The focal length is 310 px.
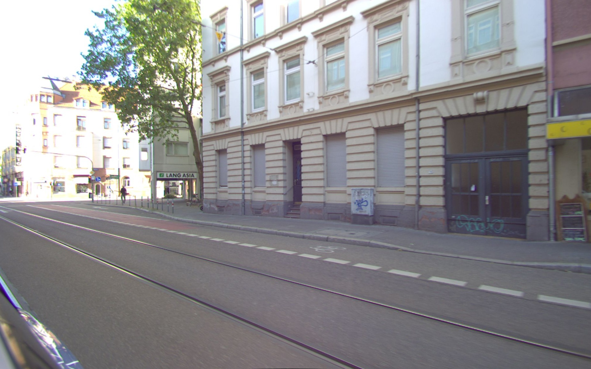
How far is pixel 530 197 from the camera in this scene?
8391mm

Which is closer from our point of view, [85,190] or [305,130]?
[305,130]

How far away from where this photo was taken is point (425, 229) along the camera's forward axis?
32.4 ft

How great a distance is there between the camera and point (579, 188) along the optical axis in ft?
24.9

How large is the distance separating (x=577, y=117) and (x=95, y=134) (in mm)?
65113

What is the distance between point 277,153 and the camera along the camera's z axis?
14410 mm

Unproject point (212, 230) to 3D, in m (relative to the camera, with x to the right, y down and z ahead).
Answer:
(-2.95, 1.72, 11.56)

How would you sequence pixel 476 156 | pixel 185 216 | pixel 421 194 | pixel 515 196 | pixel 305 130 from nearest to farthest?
pixel 515 196 → pixel 476 156 → pixel 421 194 → pixel 305 130 → pixel 185 216

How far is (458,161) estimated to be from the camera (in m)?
9.51

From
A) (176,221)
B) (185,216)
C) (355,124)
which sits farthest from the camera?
(185,216)

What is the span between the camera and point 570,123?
6.54 metres

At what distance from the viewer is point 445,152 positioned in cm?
960

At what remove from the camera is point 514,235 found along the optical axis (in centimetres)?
861

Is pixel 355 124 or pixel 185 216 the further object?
pixel 185 216

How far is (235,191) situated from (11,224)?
1023cm

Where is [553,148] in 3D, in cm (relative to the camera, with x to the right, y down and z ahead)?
(677, -89, 790)

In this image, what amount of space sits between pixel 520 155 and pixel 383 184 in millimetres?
4110

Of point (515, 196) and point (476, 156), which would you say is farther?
point (476, 156)

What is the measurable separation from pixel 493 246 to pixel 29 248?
38.4ft

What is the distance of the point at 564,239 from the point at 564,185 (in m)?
1.33

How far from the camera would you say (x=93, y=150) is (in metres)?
55.8

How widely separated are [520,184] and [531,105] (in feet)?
6.94

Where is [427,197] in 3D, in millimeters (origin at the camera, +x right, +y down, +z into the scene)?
(4374, 451, 9851)
